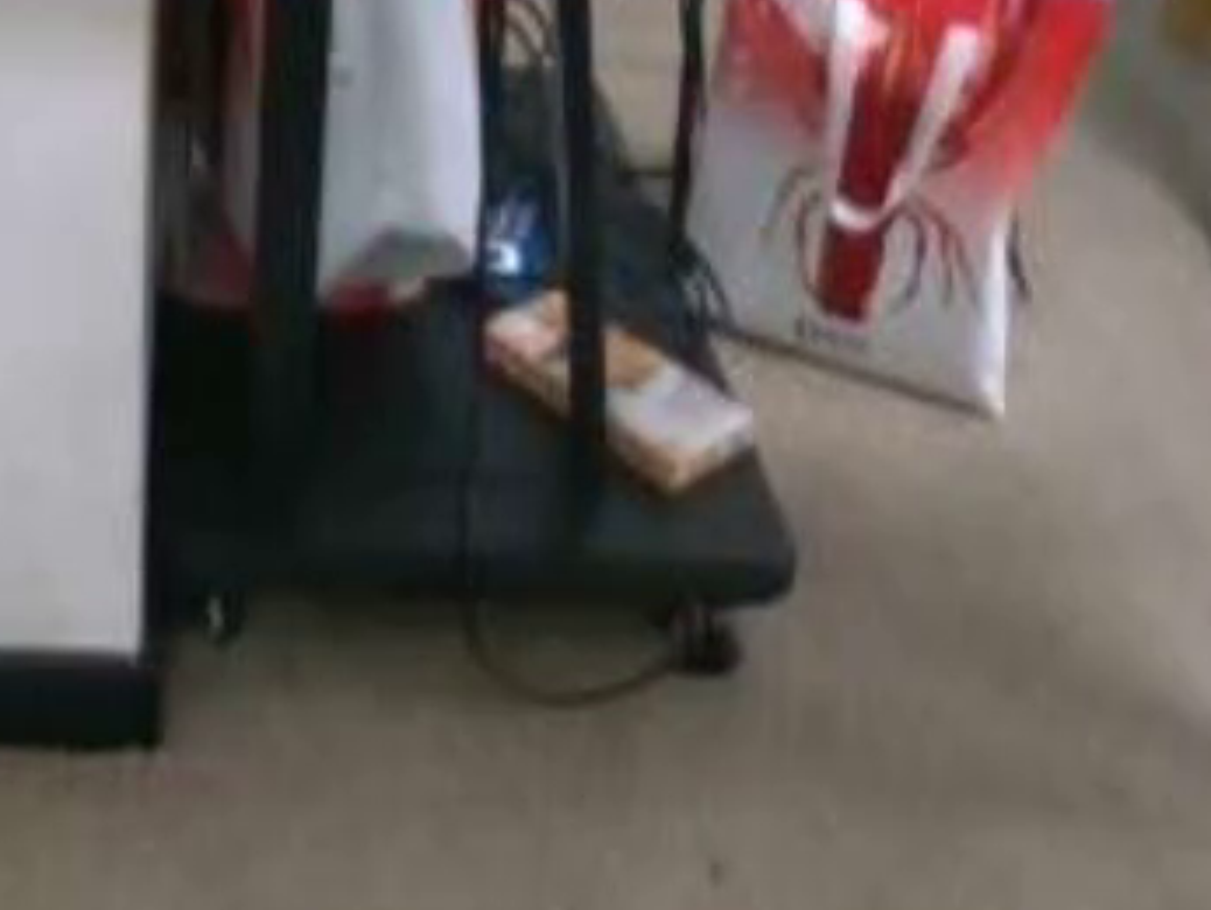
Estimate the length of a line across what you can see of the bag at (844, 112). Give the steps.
Physical size ≈ 25.5 cm
Edges: (713, 77), (1034, 164)
Apparent size = √((1034 - 713)² + (164 - 77)²) = 333 px
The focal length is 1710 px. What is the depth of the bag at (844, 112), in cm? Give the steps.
Distance = focal length × physical size / apparent size = 1710 × 25.5 / 333 = 130.9 cm
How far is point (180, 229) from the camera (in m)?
1.18
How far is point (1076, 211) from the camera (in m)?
1.75
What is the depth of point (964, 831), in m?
1.04
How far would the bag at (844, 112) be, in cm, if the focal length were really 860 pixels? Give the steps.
Distance = focal length × physical size / apparent size = 860 × 25.5 / 333 = 65.9 cm
